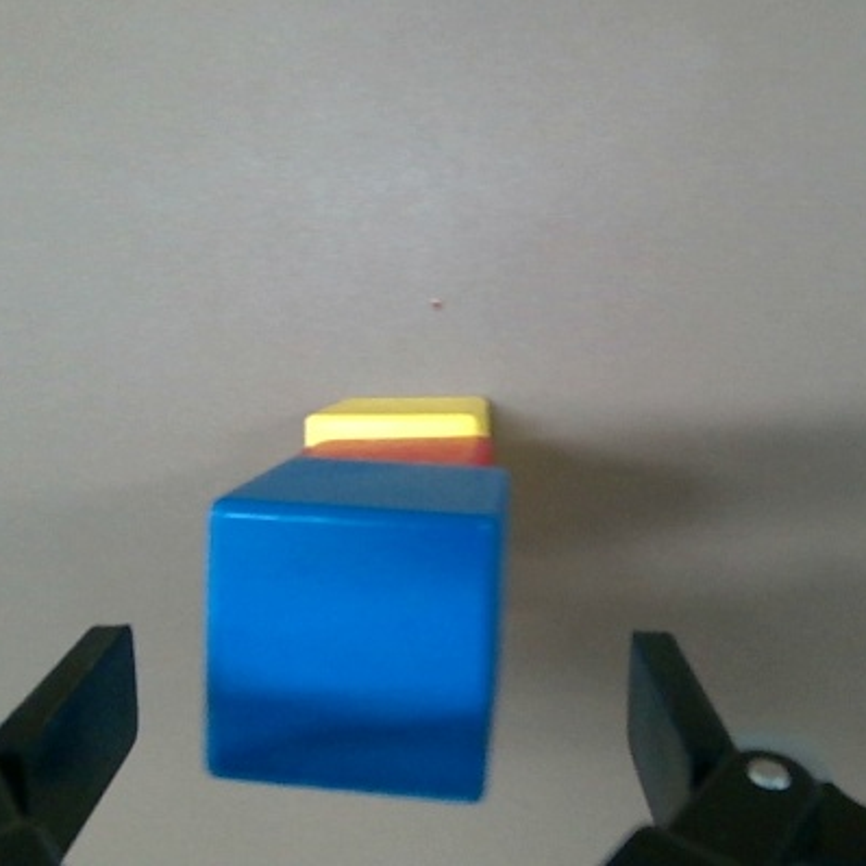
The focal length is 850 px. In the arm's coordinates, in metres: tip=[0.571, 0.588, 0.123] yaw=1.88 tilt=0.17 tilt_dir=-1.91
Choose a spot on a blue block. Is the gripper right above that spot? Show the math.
Blue block: pixel (360, 619)
Spot straight below the gripper: (391, 653)
Error right in the picture: about 0.000 m
Error up in the picture: about 0.015 m
Picture right, in the arm's axes = (cos(yaw), sin(yaw)) = (cos(1.88), sin(1.88)) = (-0.304, 0.953)
Picture up, in the arm's axes = (-sin(yaw), cos(yaw)) = (-0.953, -0.304)
Move = error right * picture right + error up * picture up = 0.000 * (-0.304, 0.953) + 0.015 * (-0.953, -0.304) = (-0.014, -0.005) m
Goal = tip + move = (0.571, 0.588) + (-0.014, -0.005) = (0.557, 0.583) m
Length of the move = sqrt((-0.014)^2 + (-0.005)^2) = 0.015 m
Lined up (within 0.02 m)? 0.015 < 0.02, so yes
